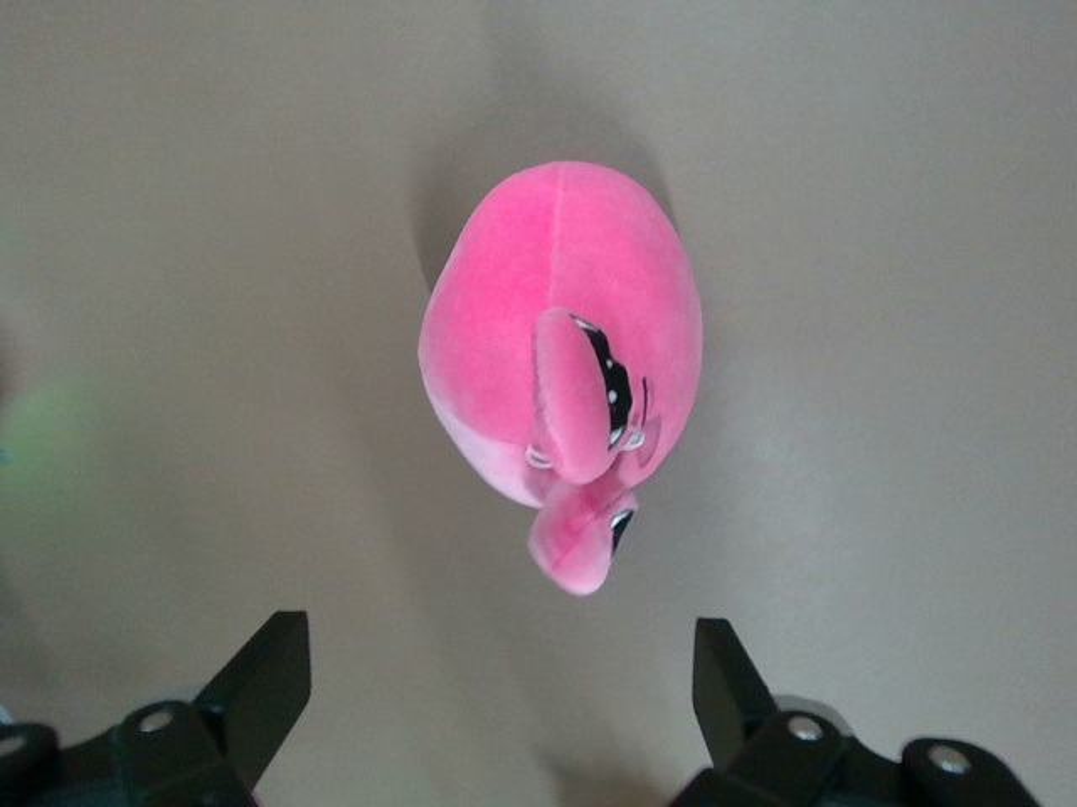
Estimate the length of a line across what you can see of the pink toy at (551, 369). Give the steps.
True size ≈ 15.1 cm
Edge pixels: (492, 485), (644, 191)
Apparent size = √((644 - 492)² + (485 - 191)²) = 331 px
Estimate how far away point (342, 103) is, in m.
0.366
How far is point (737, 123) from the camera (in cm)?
33.5
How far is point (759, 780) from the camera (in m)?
0.092
